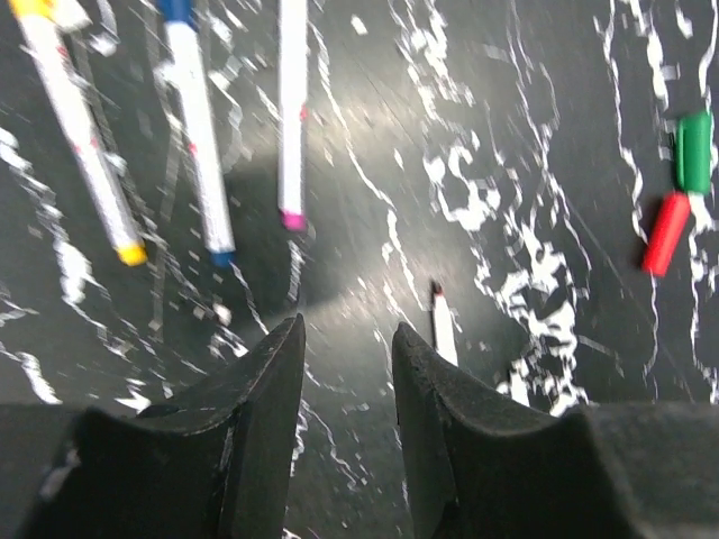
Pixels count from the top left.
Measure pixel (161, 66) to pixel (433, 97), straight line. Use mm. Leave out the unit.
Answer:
121
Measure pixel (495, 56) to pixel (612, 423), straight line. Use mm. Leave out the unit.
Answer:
214
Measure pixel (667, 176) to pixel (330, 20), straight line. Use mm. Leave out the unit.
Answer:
195
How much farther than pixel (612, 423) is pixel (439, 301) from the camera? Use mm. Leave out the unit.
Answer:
193
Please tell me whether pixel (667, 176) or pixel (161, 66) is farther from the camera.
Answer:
pixel (667, 176)
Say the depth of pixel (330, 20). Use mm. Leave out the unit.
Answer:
193
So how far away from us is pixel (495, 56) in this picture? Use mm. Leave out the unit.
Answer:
208
